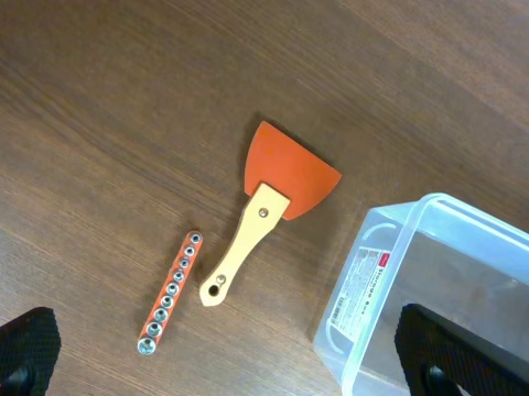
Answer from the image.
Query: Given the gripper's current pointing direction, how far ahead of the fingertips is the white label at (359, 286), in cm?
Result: Approx. 18 centimeters.
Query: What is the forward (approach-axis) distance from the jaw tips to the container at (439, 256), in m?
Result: Approx. 0.25 meters.
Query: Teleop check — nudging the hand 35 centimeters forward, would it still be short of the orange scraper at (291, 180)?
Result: No.
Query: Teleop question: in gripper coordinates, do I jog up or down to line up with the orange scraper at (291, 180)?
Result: Down.
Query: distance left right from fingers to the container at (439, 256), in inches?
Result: Right: 9 inches.
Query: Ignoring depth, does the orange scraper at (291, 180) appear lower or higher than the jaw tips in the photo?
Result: Higher.
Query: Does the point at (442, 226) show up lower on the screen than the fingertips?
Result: No.
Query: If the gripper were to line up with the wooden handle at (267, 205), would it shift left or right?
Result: Right.
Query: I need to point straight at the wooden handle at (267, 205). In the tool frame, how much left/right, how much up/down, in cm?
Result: Right: 4 centimeters, down: 9 centimeters.
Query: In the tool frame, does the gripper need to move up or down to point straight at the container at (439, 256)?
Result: Down.
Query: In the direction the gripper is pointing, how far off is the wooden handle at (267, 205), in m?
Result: Approx. 0.24 meters.
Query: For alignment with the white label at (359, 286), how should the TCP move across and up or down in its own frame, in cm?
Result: Right: 12 centimeters, down: 14 centimeters.
